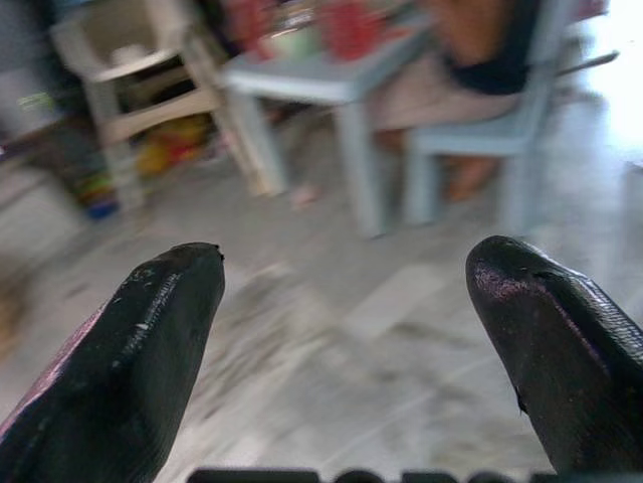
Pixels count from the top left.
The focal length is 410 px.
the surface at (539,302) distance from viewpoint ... 2.8 inches
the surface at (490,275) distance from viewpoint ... 3.6 inches
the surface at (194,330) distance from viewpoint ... 3.3 inches
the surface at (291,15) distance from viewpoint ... 40.3 inches
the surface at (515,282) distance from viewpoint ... 3.2 inches
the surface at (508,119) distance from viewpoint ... 36.5 inches
